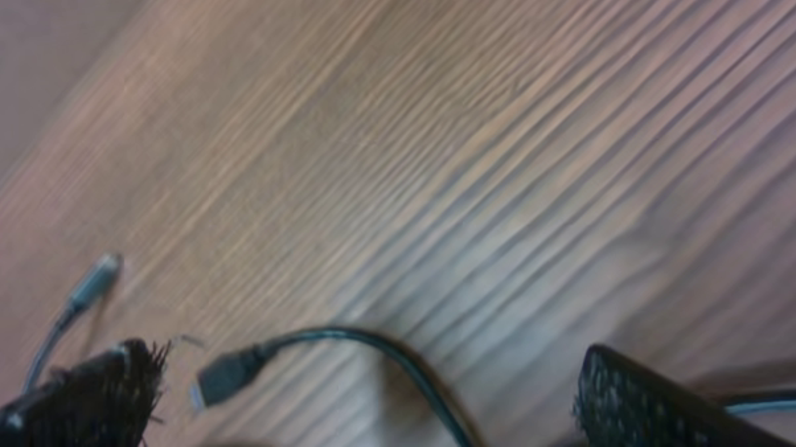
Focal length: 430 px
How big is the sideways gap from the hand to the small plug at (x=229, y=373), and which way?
left 6 cm
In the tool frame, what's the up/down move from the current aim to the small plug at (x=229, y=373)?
down 8 cm
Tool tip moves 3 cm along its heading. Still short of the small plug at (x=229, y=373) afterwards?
yes
